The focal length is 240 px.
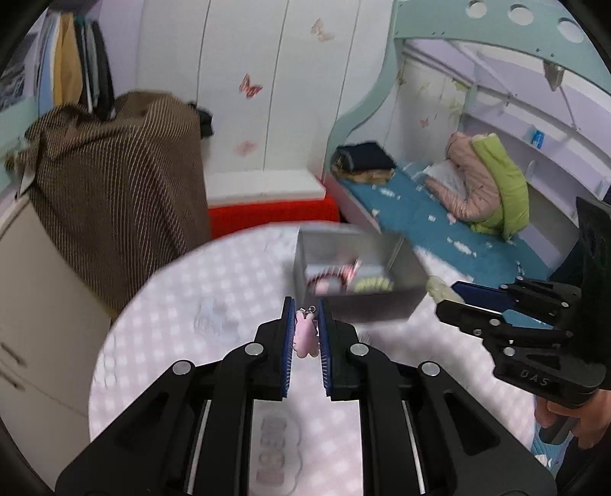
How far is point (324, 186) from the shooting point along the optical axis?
1.451 meters

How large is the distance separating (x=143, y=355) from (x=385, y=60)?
5.292ft

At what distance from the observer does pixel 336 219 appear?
1276 mm

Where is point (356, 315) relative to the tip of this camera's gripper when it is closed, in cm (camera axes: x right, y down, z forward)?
(5.4, 3.9, 10.8)

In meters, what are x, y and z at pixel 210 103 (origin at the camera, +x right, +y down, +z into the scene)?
(-0.490, -0.726, 0.969)

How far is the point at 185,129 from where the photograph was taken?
619 mm

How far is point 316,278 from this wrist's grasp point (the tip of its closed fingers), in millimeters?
170

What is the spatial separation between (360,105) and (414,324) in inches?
52.49

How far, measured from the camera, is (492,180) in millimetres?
923

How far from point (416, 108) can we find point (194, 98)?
139.0cm

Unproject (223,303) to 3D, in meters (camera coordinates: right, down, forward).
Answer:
(-0.095, 0.067, 0.254)

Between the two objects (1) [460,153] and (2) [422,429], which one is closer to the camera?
(2) [422,429]

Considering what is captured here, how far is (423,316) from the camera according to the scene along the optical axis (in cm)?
27.2

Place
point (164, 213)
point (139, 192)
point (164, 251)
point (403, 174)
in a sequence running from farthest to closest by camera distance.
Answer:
point (403, 174) → point (164, 251) → point (164, 213) → point (139, 192)

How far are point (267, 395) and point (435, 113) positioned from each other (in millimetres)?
1899

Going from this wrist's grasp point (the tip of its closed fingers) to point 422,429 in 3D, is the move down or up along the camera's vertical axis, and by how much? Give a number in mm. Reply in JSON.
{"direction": "down", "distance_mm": 23}

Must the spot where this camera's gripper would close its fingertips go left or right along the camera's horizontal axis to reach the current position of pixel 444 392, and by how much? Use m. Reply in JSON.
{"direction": "right", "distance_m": 0.044}

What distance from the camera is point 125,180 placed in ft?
1.357

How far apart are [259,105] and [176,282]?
1.126 metres

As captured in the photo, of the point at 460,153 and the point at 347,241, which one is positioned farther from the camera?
the point at 460,153

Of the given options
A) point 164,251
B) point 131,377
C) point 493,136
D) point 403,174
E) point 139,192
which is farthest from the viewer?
point 403,174

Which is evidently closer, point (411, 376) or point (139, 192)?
point (411, 376)

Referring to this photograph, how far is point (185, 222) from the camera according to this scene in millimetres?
617

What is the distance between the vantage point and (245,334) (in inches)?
9.01

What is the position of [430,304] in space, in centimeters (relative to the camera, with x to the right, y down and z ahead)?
(17.5, 8.3, 28.8)

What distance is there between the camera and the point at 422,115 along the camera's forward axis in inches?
52.33

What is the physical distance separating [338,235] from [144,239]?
50.9 cm
